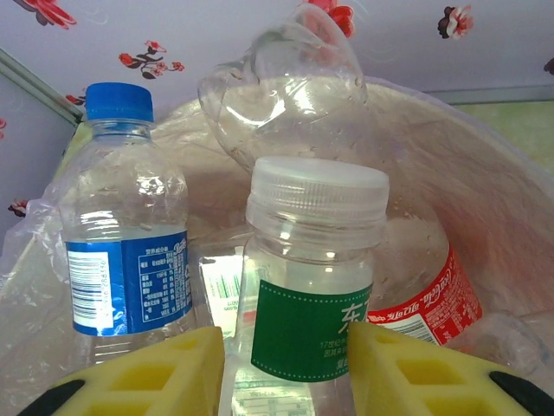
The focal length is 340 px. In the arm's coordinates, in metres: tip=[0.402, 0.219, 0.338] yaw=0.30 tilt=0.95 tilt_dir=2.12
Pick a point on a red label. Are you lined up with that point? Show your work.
Red label: pixel (435, 315)
Spot straight below the gripper: (285, 340)
Error right in the image: about 0.046 m
Error up in the image: about 0.016 m
Image right, in the arm's axes = (cos(yaw), sin(yaw)) = (cos(0.30), sin(0.30)) = (0.955, 0.296)
Image up, in the arm's axes = (-sin(yaw), cos(yaw)) = (-0.296, 0.955)
Move = error right * image right + error up * image up = 0.046 * (0.955, 0.296) + 0.016 * (-0.296, 0.955) = (0.039, 0.029) m
New position = tip + move = (0.402, 0.219) + (0.039, 0.029) = (0.441, 0.248) m
Distance to move = sqrt(0.039^2 + 0.029^2) = 0.049 m
Lined up (within 0.02 m)? 0.049 >= 0.02, so no
